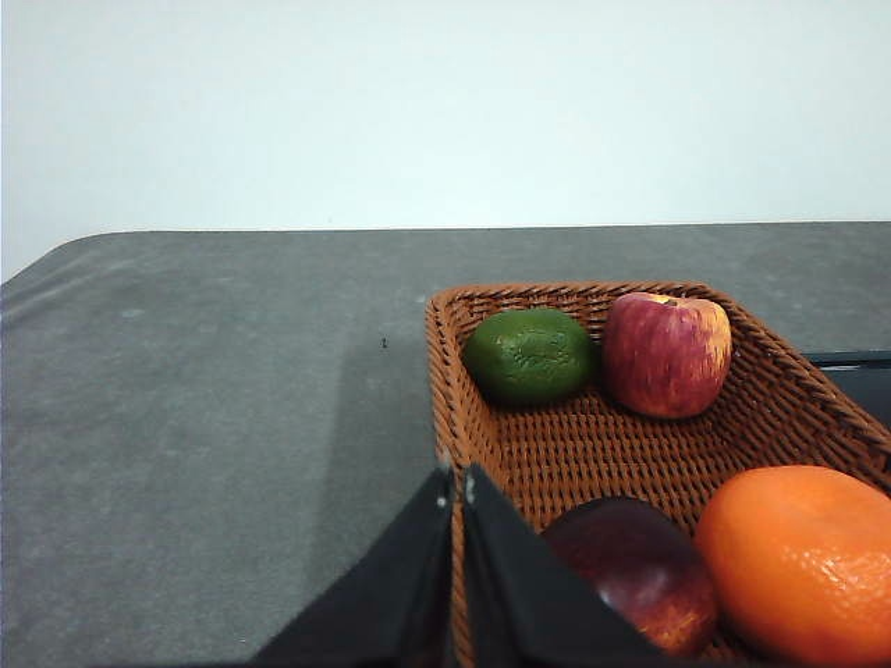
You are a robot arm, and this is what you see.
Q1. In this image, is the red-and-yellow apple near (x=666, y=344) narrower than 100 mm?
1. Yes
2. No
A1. 1.

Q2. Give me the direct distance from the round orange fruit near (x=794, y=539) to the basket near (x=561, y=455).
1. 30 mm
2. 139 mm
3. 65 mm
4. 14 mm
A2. 2.

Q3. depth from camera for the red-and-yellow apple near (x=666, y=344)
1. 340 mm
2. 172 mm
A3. 1.

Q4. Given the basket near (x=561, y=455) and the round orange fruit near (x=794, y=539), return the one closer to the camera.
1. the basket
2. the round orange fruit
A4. 2.

